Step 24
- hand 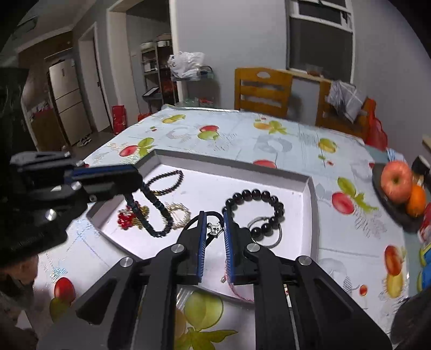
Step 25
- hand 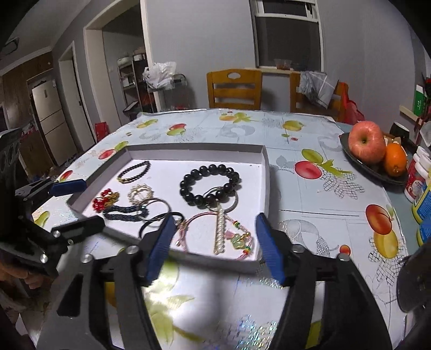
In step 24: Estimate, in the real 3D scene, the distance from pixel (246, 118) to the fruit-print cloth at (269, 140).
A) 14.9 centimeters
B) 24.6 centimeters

A

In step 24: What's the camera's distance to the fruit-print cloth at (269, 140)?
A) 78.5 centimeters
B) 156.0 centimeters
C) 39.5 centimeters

C

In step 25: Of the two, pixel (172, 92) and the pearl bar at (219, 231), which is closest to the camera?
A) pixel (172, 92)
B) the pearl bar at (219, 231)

B

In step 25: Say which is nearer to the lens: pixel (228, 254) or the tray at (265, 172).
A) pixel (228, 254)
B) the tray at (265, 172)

A

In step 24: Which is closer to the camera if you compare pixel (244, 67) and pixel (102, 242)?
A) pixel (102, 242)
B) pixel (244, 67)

A

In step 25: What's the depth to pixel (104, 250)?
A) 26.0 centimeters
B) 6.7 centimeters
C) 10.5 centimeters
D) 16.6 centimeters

D

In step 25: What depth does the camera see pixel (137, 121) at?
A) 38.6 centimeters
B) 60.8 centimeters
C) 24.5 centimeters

B

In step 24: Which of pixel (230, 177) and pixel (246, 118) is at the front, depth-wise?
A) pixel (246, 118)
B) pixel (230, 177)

B

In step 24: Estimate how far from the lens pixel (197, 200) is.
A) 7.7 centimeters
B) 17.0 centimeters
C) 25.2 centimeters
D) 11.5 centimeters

C

